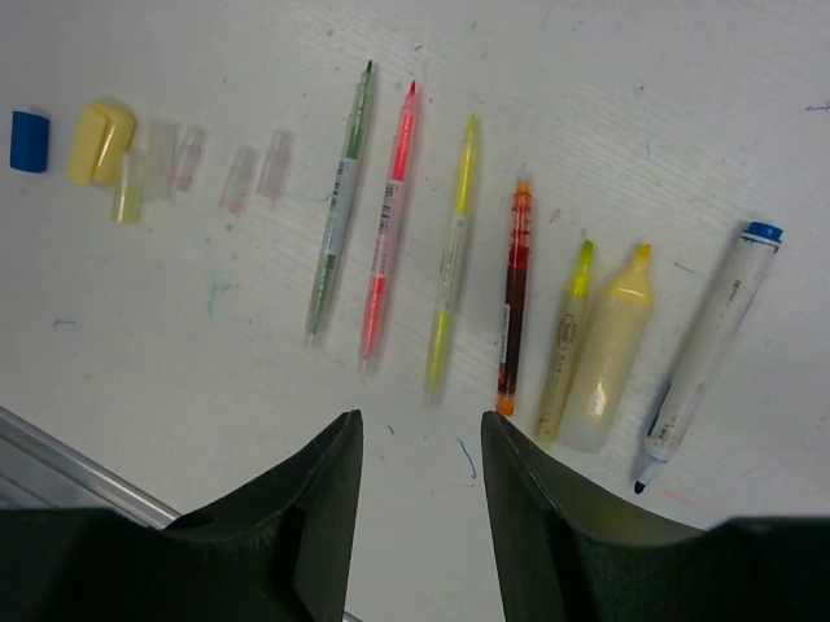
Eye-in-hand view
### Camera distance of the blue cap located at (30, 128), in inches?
The depth is 10.8 in.

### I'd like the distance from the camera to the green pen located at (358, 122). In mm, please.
242 mm from the camera.

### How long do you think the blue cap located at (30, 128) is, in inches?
I'd put the blue cap located at (30, 128) at 1.2 in.

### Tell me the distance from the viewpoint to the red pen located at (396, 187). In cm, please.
The camera is 24.2 cm from the red pen located at (396, 187).

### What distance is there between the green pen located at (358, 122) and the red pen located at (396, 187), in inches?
Around 1.4 in, point to point.

